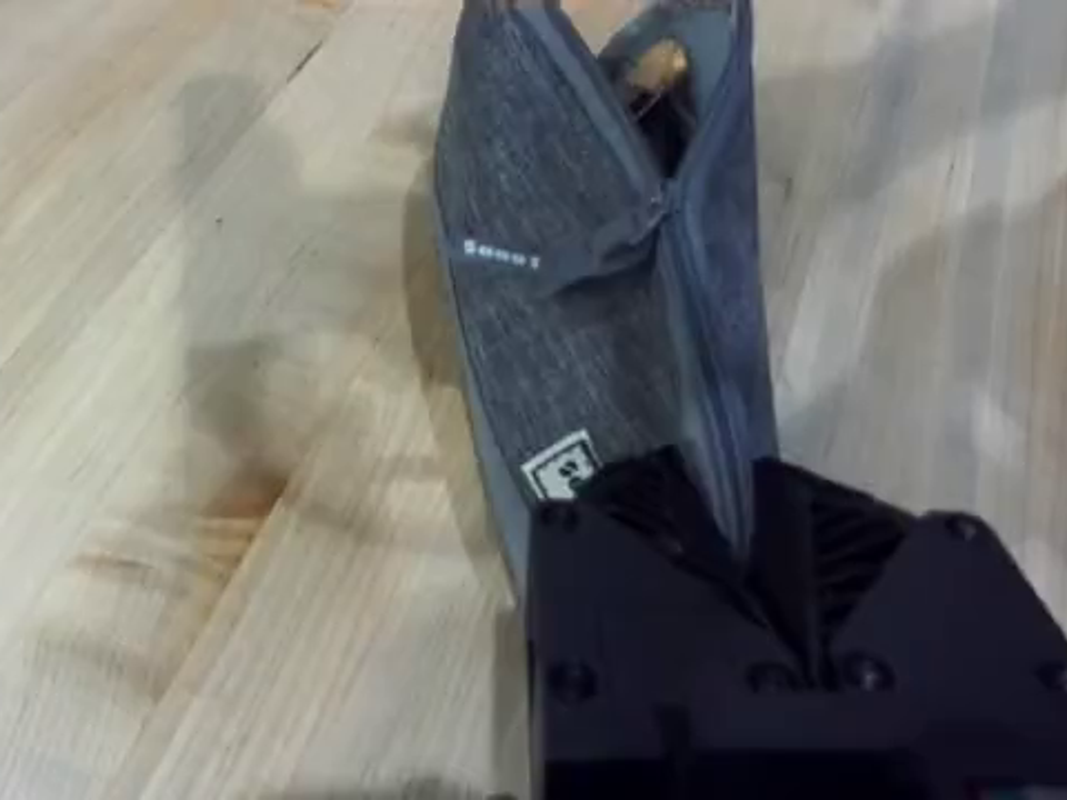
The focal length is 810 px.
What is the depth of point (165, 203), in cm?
30.4
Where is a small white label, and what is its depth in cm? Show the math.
Pixel: (565, 465)
Edges: (535, 488), (595, 451)
Size in the image = √((595 − 535)² + (488 − 451)²) = 70 px
True size ≈ 1.9 cm
Distance from the camera = focal length × true size ÷ size in the image = 810 × 1.9 ÷ 70 = 22.0 cm
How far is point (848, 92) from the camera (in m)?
0.363
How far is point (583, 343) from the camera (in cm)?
22.0
